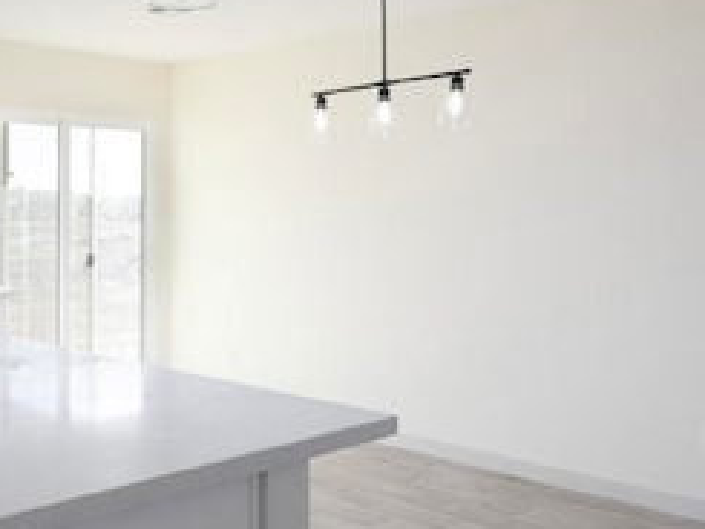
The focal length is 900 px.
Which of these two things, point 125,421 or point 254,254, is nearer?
point 125,421

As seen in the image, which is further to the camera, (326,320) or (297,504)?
(326,320)

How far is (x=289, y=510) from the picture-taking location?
1.88m

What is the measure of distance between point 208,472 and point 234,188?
16.1 feet

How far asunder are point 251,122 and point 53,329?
201 cm

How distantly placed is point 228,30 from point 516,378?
2651mm

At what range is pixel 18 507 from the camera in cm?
133

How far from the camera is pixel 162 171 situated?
22.2 ft

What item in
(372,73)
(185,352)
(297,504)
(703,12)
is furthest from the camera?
(185,352)

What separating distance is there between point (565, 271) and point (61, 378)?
322 centimetres

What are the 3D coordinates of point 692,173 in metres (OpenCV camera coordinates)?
(1.51, -0.43, 4.62)

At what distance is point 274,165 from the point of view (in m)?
6.15

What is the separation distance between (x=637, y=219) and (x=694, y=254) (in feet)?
0.98

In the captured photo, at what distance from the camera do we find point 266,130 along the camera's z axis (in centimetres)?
619

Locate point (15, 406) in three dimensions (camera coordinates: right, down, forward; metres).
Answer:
(-0.78, 0.33, 1.99)

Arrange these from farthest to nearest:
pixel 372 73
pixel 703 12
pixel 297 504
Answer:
pixel 372 73 > pixel 703 12 > pixel 297 504

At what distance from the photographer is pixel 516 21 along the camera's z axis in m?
5.05

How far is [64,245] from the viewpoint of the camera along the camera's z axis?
6.09m

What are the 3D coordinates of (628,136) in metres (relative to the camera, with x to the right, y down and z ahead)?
(1.29, -0.63, 4.77)

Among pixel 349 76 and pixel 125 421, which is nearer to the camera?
pixel 125 421

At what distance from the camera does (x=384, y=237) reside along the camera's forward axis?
5618mm

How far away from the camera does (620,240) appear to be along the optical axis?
4819 millimetres

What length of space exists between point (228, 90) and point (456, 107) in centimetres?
291
